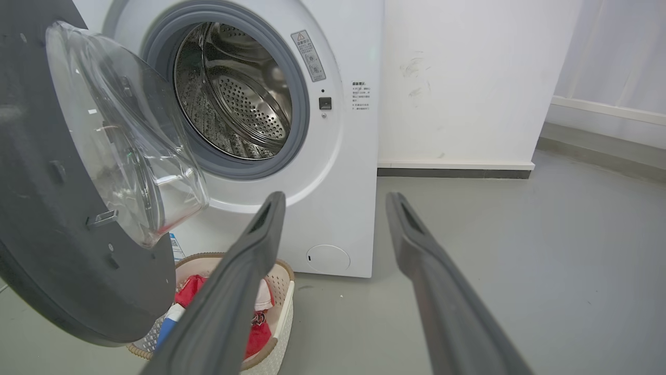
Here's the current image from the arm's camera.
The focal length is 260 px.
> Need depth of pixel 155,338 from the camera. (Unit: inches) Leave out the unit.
18.6
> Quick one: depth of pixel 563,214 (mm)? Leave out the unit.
877
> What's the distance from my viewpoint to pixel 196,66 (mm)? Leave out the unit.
761
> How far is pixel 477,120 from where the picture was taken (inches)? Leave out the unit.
39.0
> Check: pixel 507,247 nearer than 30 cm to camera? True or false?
false
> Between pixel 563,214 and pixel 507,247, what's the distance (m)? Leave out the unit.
0.309
